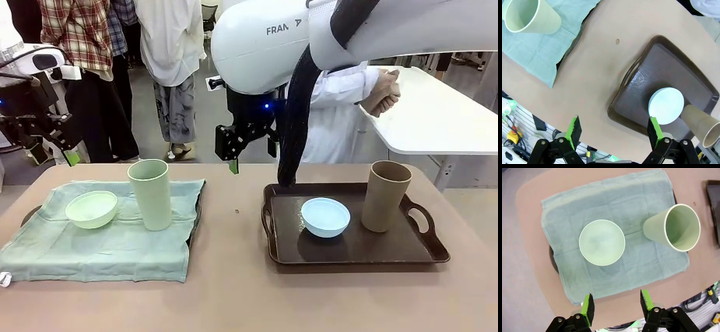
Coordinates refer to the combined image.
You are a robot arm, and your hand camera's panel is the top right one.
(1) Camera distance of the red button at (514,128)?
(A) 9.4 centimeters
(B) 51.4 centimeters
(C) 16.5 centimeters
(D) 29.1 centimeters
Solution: B
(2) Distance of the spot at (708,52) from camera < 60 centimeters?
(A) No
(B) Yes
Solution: B
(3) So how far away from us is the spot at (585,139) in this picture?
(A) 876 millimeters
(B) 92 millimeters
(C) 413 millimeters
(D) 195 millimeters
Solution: C
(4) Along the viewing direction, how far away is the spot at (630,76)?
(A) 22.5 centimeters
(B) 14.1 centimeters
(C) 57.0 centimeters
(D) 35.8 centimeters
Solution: D
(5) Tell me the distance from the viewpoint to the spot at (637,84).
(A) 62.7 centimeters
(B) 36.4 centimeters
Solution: B
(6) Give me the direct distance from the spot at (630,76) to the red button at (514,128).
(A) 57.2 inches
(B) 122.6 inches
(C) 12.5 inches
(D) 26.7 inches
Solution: D
